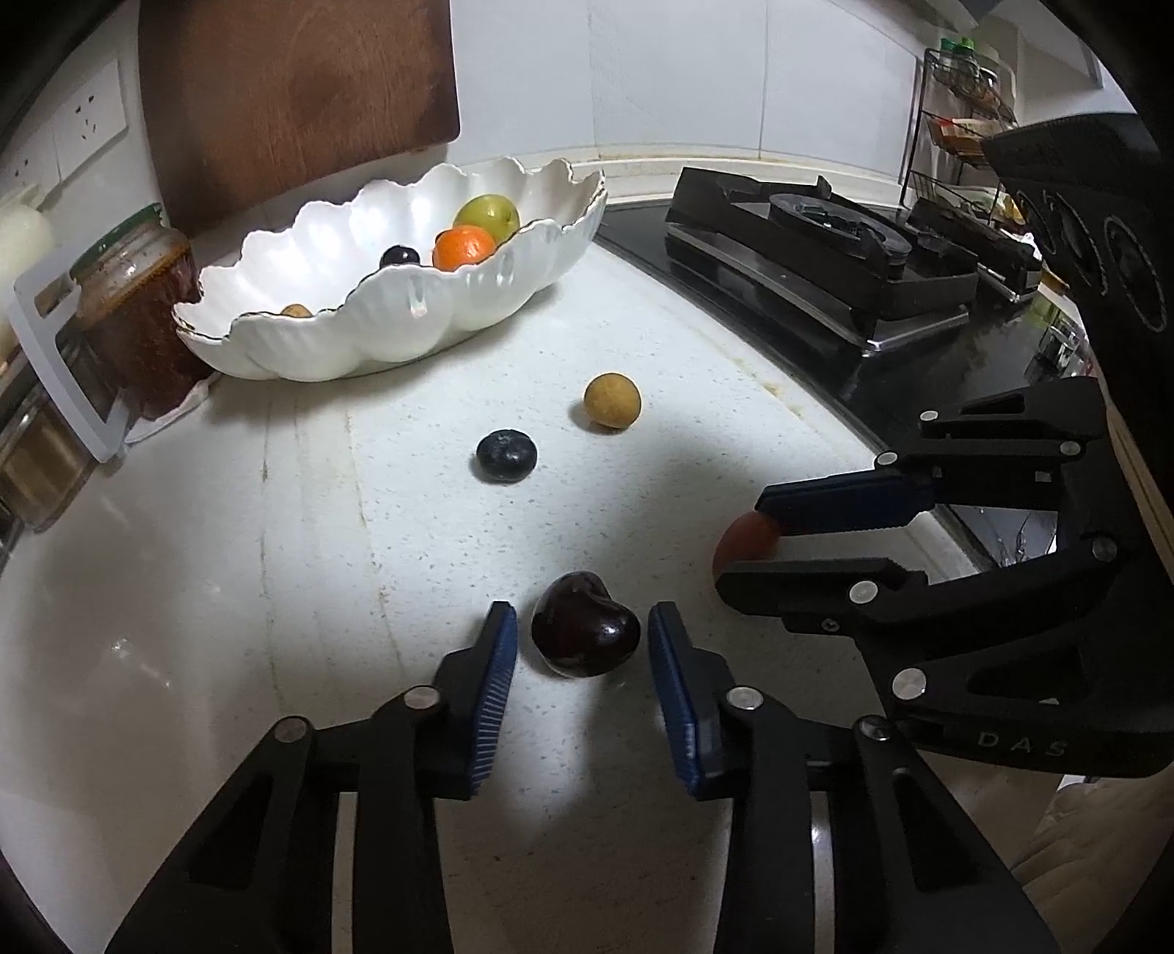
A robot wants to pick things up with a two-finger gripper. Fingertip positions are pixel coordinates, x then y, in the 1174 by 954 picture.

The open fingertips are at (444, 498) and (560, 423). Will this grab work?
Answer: Yes

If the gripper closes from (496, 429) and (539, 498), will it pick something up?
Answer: Yes

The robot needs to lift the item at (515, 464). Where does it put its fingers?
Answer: [[455, 476], [564, 451]]

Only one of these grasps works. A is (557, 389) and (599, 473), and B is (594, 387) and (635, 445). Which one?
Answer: B

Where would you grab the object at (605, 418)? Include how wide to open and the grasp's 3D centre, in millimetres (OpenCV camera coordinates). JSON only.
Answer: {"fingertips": [[566, 416], [657, 407]], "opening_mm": 38, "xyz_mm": [13, -36, 185]}

